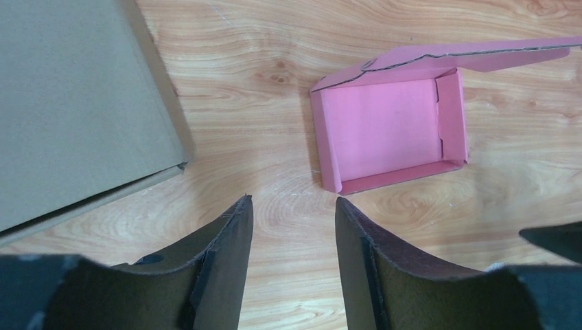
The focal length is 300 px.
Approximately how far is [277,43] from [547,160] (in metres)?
0.318

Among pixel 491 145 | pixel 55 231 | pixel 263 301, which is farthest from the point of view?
pixel 491 145

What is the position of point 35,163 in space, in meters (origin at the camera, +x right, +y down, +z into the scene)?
(-0.134, -0.002, 0.151)

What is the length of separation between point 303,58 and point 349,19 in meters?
0.053

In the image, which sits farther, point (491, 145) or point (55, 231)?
point (491, 145)

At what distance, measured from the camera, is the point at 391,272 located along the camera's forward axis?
0.210 feet

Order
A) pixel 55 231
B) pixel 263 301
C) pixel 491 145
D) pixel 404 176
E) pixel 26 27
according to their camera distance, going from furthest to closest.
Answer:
1. pixel 491 145
2. pixel 404 176
3. pixel 263 301
4. pixel 55 231
5. pixel 26 27

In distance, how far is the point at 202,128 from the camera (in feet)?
0.681

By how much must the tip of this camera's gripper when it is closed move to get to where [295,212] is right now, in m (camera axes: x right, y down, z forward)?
(0.001, 0.017, 0.084)

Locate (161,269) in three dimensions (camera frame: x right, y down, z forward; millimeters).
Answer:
(-28, 21, 61)

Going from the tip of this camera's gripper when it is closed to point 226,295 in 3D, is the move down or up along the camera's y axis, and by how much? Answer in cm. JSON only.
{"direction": "down", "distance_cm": 2.3}

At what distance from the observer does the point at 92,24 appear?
0.155 meters

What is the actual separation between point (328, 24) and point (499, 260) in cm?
29.0

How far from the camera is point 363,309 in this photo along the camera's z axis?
0.288ft

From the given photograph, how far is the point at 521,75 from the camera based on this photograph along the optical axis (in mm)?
303

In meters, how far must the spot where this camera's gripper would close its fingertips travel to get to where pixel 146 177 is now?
0.088

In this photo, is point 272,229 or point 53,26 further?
point 272,229

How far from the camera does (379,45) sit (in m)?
0.248

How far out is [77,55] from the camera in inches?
6.05

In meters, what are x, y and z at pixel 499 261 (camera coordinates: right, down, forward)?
(0.213, 0.098, 0.307)

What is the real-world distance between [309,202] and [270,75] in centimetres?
10.2

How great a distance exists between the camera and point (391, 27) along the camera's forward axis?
251 mm

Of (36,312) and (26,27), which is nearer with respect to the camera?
(36,312)

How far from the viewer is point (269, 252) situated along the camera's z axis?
228mm

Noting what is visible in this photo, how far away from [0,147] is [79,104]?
0.041 m

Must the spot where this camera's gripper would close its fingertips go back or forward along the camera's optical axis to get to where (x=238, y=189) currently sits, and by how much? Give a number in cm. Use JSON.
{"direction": "forward", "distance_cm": 6.8}

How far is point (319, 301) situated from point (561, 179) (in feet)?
1.017
